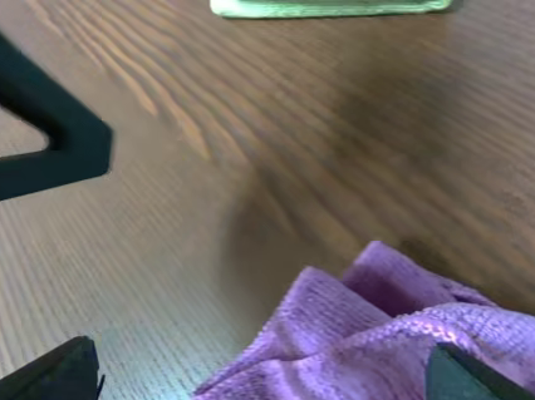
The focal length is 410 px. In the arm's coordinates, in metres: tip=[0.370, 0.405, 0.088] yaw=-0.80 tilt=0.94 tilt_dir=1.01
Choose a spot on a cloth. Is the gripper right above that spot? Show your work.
Cloth: pixel (319, 390)
Going straight down, the gripper lands at: (307, 393)
Gap right in the image ~ 0.004 m
Gap up in the image ~ 0.001 m
Image right, in the arm's axes = (cos(yaw), sin(yaw)) = (cos(-0.80), sin(-0.80)) = (0.697, -0.717)
Image up, in the arm's axes = (-sin(yaw), cos(yaw)) = (0.717, 0.697)
Move = gap right * image right + gap up * image up = 0.004 * (0.697, -0.717) + 0.001 * (0.717, 0.697) = (0.004, -0.002) m
Target = tip + move = (0.370, 0.405) + (0.004, -0.002) = (0.374, 0.403) m
Distance to move = sqrt(0.004**2 + (-0.002)**2) = 0.004 m
Lined up (within 0.02 m)? 0.004 < 0.02, so yes
